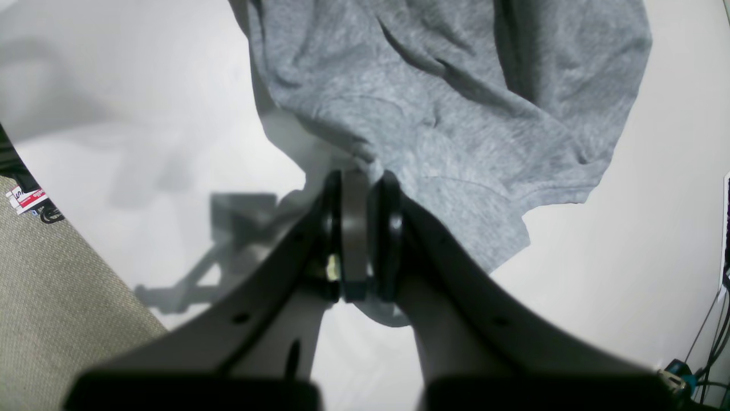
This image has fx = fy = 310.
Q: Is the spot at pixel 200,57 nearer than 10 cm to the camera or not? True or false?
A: False.
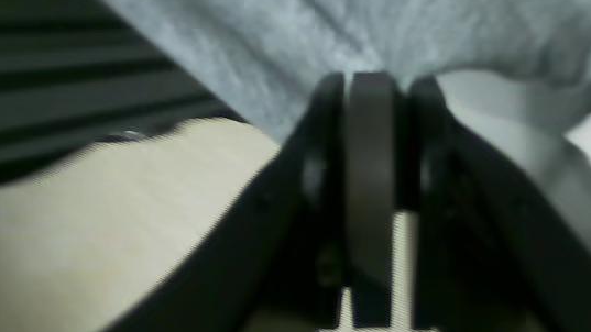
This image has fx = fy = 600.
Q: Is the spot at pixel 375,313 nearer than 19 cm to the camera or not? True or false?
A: True.
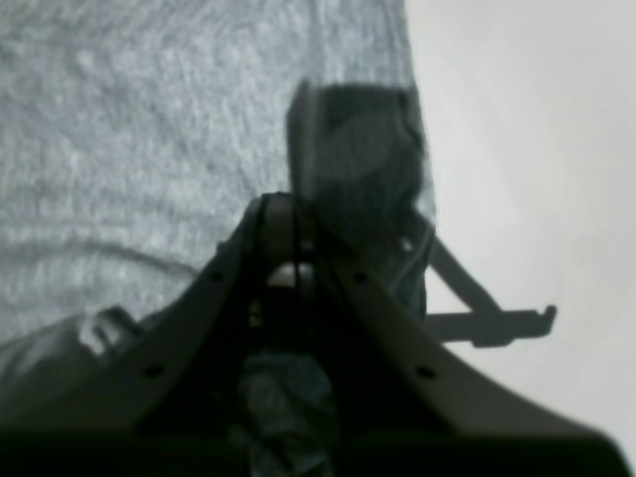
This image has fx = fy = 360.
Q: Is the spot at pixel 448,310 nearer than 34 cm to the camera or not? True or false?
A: True.
